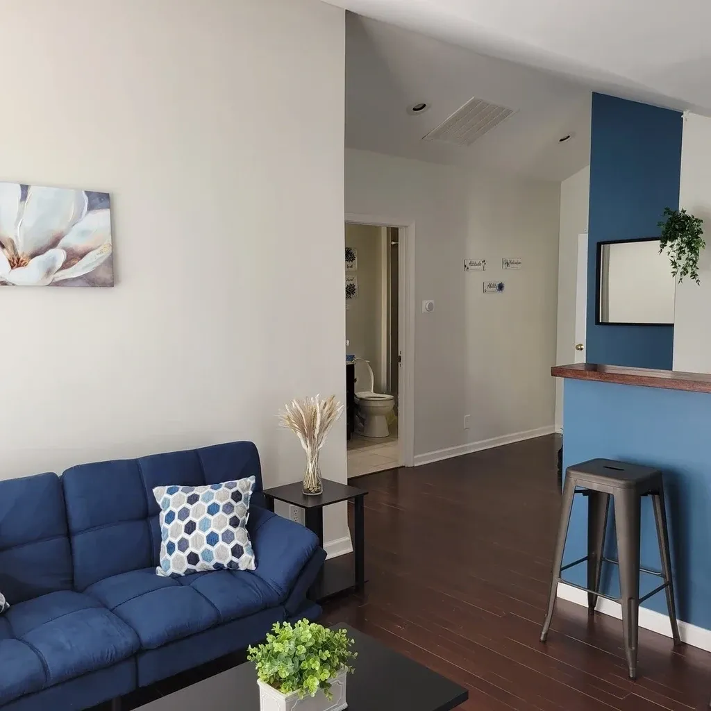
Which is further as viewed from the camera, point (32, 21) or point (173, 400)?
point (173, 400)

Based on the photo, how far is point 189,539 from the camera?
279 centimetres

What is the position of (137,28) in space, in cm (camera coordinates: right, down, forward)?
(-94, -141, 301)

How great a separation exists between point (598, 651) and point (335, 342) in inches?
77.4

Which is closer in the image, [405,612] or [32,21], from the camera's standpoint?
[32,21]

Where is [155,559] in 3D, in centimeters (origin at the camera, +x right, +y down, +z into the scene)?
(-82, 84, 288)

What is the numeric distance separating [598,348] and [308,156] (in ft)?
10.8

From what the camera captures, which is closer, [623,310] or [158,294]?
[158,294]

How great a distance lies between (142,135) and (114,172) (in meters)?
0.22

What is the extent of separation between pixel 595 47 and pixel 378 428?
4580 millimetres

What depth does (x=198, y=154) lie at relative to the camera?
3248 mm

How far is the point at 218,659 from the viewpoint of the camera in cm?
275

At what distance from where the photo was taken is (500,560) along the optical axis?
3893 mm

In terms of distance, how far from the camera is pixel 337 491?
3436mm

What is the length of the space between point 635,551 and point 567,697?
2.00 feet

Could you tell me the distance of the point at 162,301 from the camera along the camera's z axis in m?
3.19

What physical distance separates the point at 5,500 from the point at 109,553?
1.46 feet

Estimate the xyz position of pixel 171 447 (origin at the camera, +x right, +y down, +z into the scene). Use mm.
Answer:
(-868, 433, 3281)

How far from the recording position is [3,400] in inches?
109

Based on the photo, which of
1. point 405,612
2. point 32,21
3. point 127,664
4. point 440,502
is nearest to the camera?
point 127,664

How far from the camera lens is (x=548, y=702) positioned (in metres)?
2.53

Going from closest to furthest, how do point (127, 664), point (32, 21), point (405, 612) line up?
point (127, 664) → point (32, 21) → point (405, 612)

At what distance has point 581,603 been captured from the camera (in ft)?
10.9
